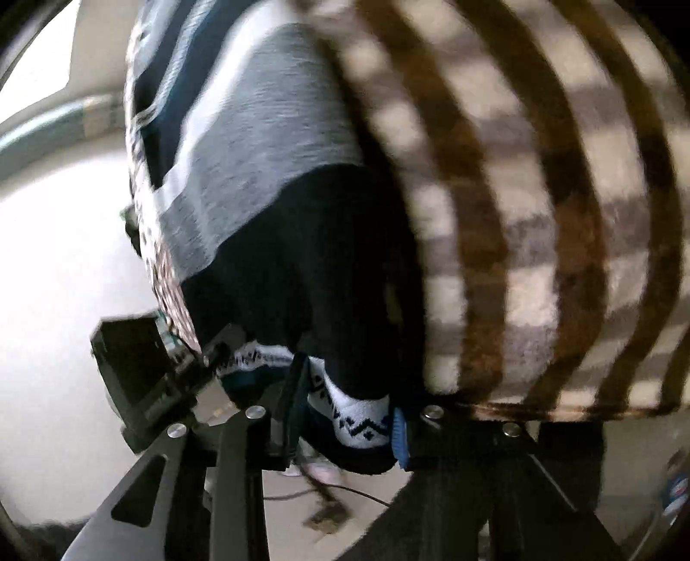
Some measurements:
Input: Range to pixel (x=440, y=422) (centimeters)? Format: JSON
Output: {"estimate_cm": 7.6}
Input: Range to pixel (x=290, y=511) (centimeters)? Format: JSON
Output: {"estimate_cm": 200.8}
Input: Range to pixel (x=277, y=404) (centimeters)? Format: JSON
Output: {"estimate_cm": 8.9}
Input: Range to pixel (x=533, y=457) (centimeters)? Format: JSON
Output: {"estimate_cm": 5.0}
